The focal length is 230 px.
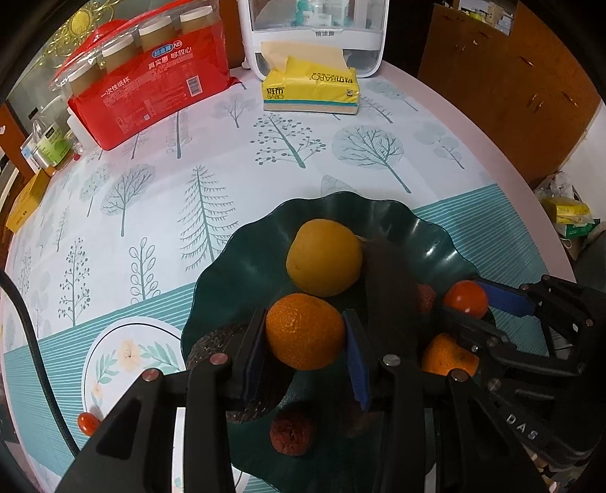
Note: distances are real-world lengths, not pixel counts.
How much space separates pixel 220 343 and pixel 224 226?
0.410ft

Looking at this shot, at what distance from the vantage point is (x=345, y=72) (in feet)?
0.827

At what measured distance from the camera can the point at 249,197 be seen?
0.224 metres

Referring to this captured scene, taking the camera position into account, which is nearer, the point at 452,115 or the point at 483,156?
the point at 483,156

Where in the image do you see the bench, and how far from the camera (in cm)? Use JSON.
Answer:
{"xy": [159, 182], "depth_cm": 24.2}

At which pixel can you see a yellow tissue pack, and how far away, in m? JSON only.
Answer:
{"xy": [311, 90], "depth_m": 0.255}

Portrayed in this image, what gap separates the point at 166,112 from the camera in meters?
0.304

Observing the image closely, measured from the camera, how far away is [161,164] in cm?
25.7

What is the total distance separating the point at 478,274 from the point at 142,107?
0.509 meters

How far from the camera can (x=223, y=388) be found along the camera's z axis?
6.8cm

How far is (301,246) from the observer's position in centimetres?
14.8

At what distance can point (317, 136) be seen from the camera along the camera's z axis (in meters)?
0.263

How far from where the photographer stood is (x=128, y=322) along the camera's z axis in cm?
17.1

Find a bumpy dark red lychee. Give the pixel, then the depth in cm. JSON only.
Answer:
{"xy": [291, 432], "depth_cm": 11.3}

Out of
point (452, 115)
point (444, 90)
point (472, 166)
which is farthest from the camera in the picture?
point (444, 90)

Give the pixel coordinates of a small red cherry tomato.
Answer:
(87, 422)

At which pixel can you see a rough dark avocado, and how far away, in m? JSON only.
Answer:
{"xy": [273, 391], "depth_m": 0.117}

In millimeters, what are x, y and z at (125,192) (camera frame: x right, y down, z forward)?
(-239, -87, 240)

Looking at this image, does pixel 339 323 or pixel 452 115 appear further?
pixel 452 115

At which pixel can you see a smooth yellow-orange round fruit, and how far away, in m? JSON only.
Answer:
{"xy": [324, 258], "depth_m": 0.143}

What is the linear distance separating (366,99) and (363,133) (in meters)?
0.111

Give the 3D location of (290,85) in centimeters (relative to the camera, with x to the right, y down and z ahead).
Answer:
(-1.5, -22.9, 25.1)

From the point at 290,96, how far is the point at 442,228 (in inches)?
10.12
